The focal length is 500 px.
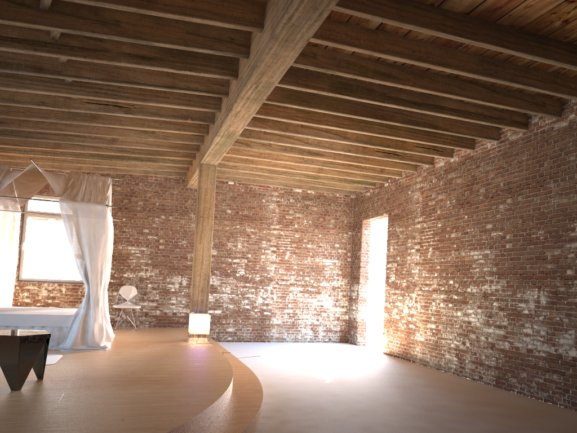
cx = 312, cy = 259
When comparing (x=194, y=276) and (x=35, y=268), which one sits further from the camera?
(x=35, y=268)

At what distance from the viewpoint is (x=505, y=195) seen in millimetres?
7380

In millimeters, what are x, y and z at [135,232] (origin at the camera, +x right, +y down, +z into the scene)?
(-3864, -597, 10798)

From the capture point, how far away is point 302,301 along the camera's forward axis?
12.0 m

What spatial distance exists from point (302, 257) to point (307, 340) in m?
2.00

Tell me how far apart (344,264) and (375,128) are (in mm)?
5357

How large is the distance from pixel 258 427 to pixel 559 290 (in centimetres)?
418

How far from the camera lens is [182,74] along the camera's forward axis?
601cm

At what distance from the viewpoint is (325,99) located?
6.63 metres

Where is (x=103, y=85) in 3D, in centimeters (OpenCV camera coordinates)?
(-265, -218, 625)

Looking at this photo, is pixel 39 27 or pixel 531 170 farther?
pixel 531 170

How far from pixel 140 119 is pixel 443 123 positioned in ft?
14.9

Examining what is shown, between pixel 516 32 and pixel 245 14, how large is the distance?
259 centimetres

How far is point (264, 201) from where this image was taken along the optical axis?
11.8 metres

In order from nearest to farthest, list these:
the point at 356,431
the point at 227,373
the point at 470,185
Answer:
the point at 356,431 → the point at 227,373 → the point at 470,185

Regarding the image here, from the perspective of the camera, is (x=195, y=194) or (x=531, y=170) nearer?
(x=531, y=170)

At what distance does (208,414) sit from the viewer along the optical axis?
13.6 feet

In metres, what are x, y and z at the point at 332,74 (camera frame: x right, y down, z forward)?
(0.22, -2.24, 6.00)

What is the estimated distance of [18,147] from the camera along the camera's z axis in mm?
8523

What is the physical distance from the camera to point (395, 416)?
17.5 feet

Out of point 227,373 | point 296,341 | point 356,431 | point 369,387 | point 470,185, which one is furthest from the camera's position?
point 296,341

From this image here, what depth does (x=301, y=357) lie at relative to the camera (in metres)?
9.42

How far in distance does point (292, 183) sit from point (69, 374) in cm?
713
